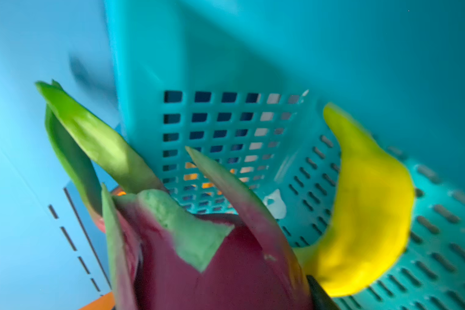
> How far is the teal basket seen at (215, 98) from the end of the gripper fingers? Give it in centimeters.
8.1
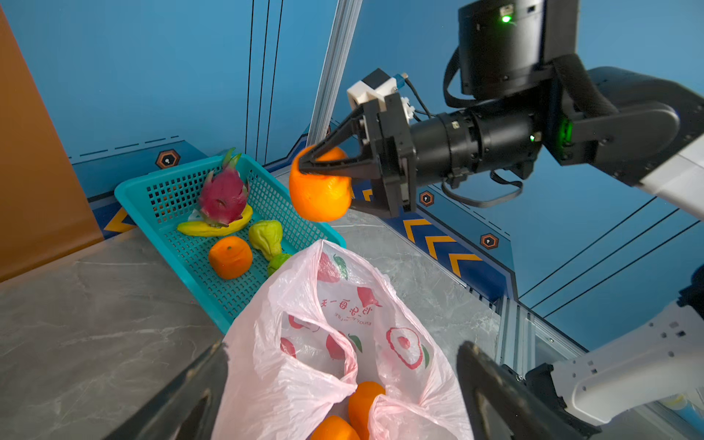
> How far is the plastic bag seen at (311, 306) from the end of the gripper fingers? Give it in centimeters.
20.1
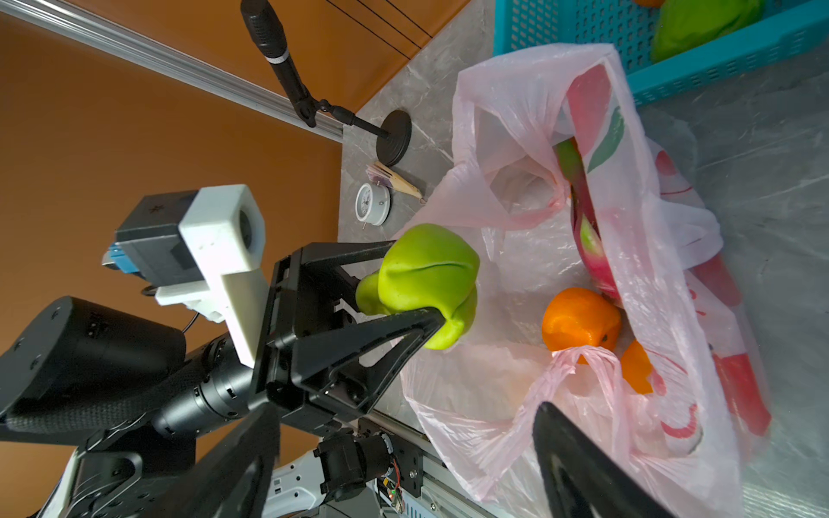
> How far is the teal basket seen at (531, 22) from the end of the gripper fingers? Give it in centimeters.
43.0
